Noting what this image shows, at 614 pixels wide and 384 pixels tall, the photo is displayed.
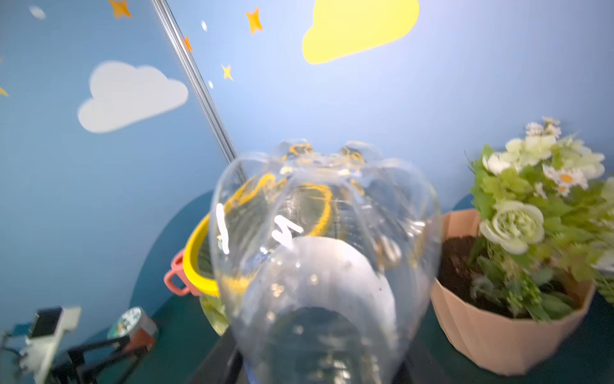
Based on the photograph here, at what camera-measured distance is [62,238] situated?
0.533m

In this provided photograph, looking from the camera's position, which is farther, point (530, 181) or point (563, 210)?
point (530, 181)

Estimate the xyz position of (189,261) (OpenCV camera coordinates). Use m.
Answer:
(-0.183, 0.118, 0.329)

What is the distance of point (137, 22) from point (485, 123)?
3.002 feet

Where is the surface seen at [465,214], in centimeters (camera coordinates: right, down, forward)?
(29.6, 6.3, 40.6)

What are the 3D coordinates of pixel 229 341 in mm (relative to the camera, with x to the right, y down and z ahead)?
(-26, 50, 71)

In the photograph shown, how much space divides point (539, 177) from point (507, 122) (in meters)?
0.157

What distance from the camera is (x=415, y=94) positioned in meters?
0.427

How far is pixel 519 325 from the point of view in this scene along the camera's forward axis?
26.1cm

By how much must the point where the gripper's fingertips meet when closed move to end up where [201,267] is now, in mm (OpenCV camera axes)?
(-166, 79, 239)

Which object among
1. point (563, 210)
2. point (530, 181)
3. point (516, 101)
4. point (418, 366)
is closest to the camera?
point (418, 366)

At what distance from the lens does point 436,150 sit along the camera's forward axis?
1.508 feet

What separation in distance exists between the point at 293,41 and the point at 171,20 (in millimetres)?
459

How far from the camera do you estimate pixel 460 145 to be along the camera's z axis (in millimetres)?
427

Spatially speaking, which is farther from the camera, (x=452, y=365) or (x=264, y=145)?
(x=264, y=145)

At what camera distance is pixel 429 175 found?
49.5cm

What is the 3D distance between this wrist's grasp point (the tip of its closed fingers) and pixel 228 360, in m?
0.037

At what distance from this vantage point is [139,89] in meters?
0.636

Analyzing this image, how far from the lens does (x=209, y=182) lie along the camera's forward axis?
82.6cm

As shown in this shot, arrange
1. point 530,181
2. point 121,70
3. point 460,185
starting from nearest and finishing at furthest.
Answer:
point 530,181 < point 460,185 < point 121,70

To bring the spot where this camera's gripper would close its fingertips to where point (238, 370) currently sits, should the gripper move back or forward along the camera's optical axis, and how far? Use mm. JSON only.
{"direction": "back", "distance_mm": 27}

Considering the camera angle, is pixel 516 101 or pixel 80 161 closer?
pixel 516 101

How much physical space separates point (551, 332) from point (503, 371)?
0.437 feet

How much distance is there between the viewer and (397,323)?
0.075m

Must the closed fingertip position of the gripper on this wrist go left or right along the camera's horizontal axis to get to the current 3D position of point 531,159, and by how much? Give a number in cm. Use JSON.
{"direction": "right", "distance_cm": 28.2}

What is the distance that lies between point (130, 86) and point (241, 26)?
0.363 m

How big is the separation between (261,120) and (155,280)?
598 millimetres
